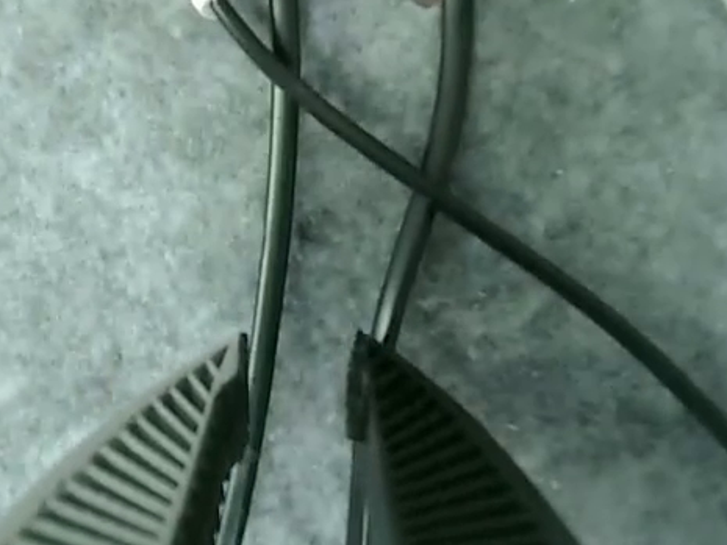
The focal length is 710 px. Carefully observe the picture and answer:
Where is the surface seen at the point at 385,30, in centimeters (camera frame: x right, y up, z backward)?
(0.4, 4.3, -13.0)

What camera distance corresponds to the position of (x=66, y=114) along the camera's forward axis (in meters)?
0.139

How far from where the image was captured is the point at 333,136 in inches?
5.16

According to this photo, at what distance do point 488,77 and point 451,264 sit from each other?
3.3 centimetres

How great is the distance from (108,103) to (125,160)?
0.039ft

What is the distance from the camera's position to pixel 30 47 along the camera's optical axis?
0.463ft

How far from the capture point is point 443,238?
12.8 cm

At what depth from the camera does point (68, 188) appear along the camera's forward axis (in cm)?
13.8

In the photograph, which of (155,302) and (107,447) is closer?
(107,447)

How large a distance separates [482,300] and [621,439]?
34mm

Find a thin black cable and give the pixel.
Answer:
(274, 233)

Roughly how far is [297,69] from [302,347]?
0.051m

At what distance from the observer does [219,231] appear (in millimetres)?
133

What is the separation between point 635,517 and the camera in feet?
0.420

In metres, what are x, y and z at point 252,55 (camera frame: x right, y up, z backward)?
(-0.020, 0.039, -0.128)

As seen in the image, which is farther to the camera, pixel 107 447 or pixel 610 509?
pixel 610 509

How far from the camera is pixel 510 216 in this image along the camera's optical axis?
0.127m
